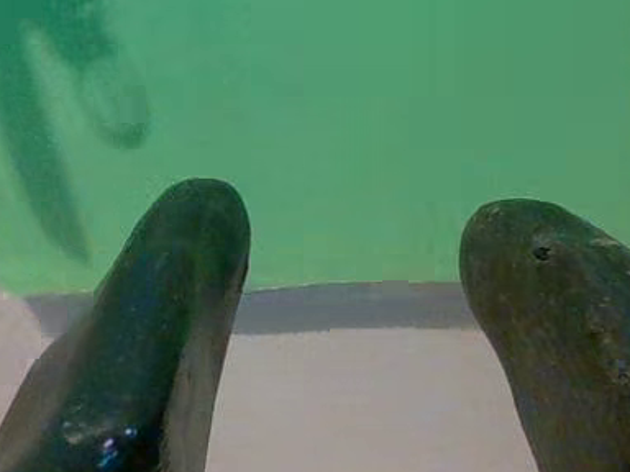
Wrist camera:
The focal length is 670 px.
I want the one farther from the camera, the spot at (450, 10) or the spot at (386, 448).
The spot at (386, 448)

I need to know which of the spot at (163, 271) and the spot at (401, 63) is farther from the camera.
The spot at (401, 63)

Which one is more distant from the lens: the spot at (601, 340) or the spot at (496, 86)?
The spot at (496, 86)

Could you estimate how far the spot at (619, 110) is from the camera?
0.243 meters

what is distance between the spot at (386, 448) and the spot at (496, 86)
0.284 meters

